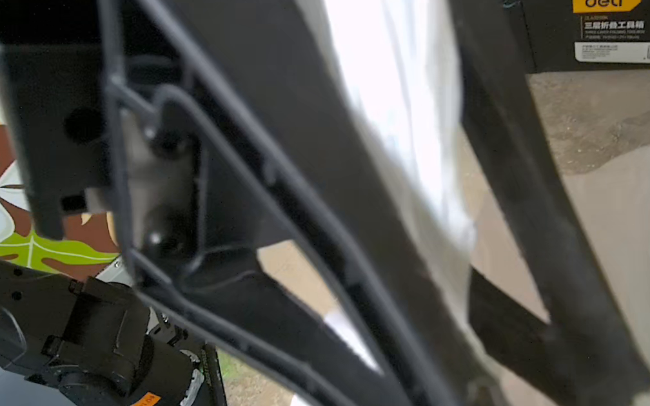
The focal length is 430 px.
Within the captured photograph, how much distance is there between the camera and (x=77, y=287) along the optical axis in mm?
359

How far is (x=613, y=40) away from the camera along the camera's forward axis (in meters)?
0.36

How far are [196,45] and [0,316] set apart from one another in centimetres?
34.7

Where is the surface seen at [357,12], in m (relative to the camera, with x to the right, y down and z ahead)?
(0.004, -0.022, 0.056)

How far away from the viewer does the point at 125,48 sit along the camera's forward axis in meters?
0.07

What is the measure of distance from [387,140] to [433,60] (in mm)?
11

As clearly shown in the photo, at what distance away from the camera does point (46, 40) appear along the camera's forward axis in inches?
2.85

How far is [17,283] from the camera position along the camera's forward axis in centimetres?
32.9

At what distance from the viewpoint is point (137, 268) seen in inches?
3.41

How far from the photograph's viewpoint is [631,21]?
1.134ft

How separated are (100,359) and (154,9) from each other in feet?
1.16

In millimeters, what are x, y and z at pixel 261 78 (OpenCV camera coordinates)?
(-8, -14, 56)

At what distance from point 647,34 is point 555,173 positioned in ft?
1.22

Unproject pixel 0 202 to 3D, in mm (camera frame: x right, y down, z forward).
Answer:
(-418, 3, 598)

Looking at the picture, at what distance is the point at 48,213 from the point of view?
90mm

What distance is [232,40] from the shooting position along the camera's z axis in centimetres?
5.7
